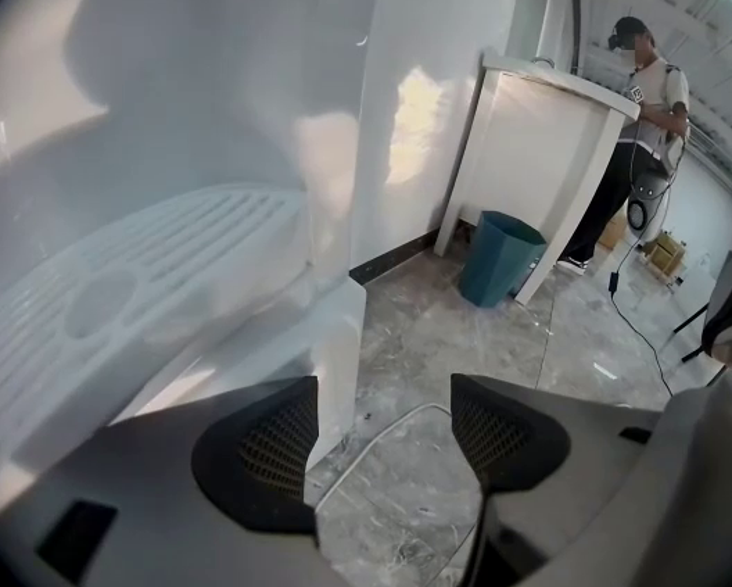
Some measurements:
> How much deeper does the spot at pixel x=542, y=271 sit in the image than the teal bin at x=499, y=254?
The range offset of the spot at pixel x=542, y=271 beyond the teal bin at x=499, y=254 is 8.3 centimeters.
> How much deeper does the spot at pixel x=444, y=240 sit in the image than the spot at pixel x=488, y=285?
The range offset of the spot at pixel x=444, y=240 beyond the spot at pixel x=488, y=285 is 24.1 centimeters.
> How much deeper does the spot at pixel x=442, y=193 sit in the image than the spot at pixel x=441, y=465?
The range offset of the spot at pixel x=442, y=193 beyond the spot at pixel x=441, y=465 is 39.0 centimeters.
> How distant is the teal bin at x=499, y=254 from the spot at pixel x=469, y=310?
The distance from the spot at pixel x=469, y=310 to the teal bin at x=499, y=254 is 22.6 centimeters.
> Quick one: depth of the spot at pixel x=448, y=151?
In this image, the depth of the spot at pixel x=448, y=151 is roughly 59.8 centimeters.
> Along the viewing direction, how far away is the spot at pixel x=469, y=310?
The camera is separated from the spot at pixel x=469, y=310 by 67.5 centimeters.
